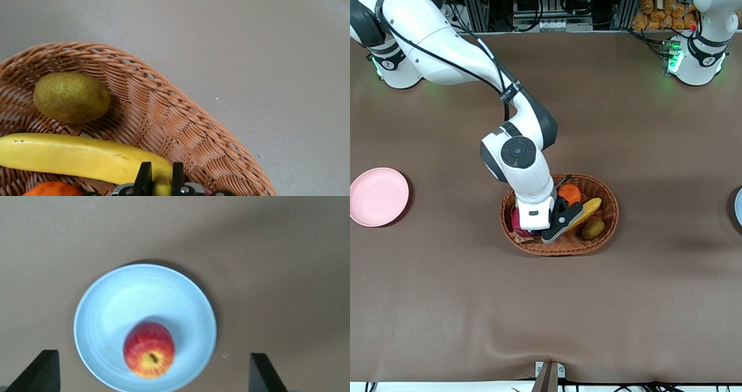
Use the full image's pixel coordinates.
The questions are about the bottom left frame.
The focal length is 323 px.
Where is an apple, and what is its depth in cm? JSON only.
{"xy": [149, 350], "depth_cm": 41.8}
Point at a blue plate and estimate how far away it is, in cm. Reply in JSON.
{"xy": [116, 313], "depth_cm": 46.8}
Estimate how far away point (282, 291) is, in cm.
47.2
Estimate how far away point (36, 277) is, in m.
0.463
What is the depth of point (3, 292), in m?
0.467
